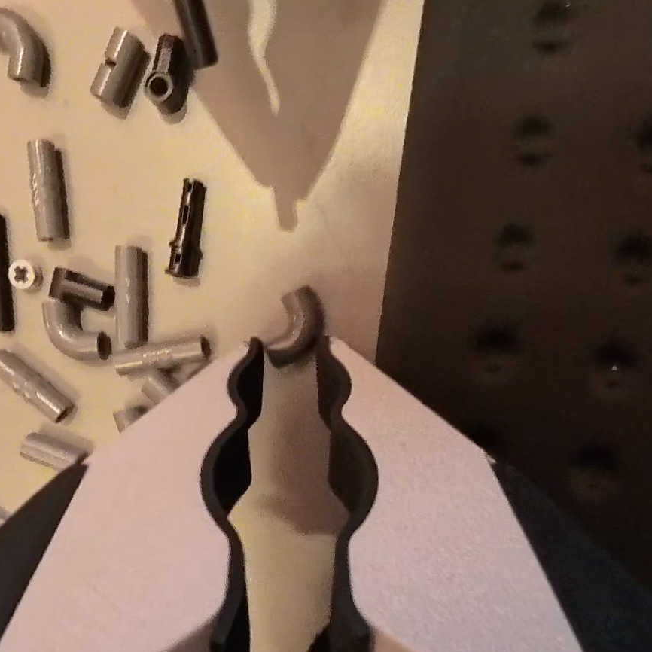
Determine the distance from the spot at pixel [577, 238] to the spot at pixel [232, 33].
A. 4 centimetres
B. 2 centimetres
C. 6 centimetres
D. 9 centimetres
=> D. 9 centimetres
distance camera the spot at pixel [31, 12]
A. 50 centimetres
B. 87 centimetres
C. 28 centimetres
D. 16 centimetres
=> D. 16 centimetres
Estimate the camera's range to the spot at pixel [603, 158].
A. 23 centimetres
B. 13 centimetres
C. 7 centimetres
=> B. 13 centimetres
Tell me the distance from the camera to the spot at pixel [577, 238].
A. 13 centimetres
B. 2 centimetres
C. 7 centimetres
D. 4 centimetres
=> A. 13 centimetres
